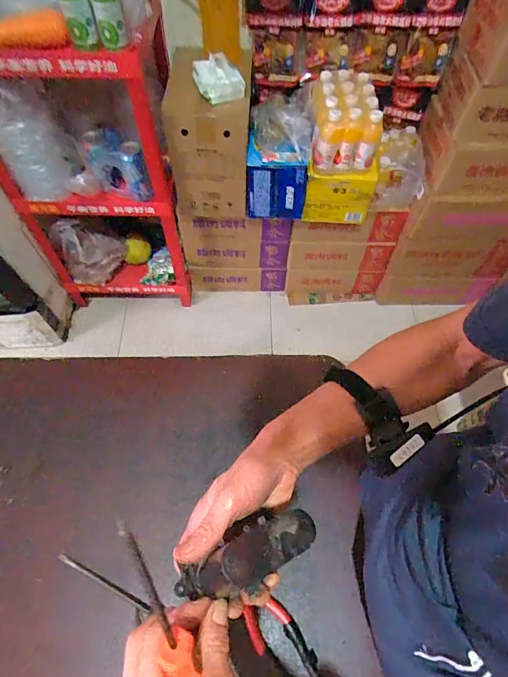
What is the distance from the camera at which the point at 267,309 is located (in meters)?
1.568

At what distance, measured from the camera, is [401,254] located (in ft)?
4.487

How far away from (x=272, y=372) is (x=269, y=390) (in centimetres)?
3.2

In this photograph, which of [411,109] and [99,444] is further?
[411,109]

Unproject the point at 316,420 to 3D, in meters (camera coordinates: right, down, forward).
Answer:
(0.062, 0.082, 0.402)

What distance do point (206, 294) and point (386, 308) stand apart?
71.5cm

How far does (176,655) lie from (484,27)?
1.273 m

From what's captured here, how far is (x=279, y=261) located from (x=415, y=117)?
0.611 metres

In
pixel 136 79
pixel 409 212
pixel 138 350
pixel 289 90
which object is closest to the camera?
pixel 136 79

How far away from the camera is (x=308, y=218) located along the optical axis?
1.225 meters

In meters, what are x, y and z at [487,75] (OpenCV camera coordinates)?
(0.576, -0.651, 0.991)

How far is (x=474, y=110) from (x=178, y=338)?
1.152 m

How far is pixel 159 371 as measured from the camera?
0.681 m

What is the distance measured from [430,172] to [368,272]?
0.391 metres

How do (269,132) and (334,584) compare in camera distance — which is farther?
(269,132)

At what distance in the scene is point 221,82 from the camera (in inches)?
37.28

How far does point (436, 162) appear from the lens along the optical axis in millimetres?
1141

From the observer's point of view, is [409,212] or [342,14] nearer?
[342,14]

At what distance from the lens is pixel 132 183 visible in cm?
109.1

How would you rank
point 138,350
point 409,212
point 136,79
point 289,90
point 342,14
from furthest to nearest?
point 138,350, point 409,212, point 289,90, point 342,14, point 136,79

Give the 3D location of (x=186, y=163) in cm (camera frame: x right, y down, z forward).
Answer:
(-18.1, -46.8, 107.4)

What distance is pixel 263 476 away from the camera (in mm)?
351

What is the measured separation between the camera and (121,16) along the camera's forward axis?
2.551 feet
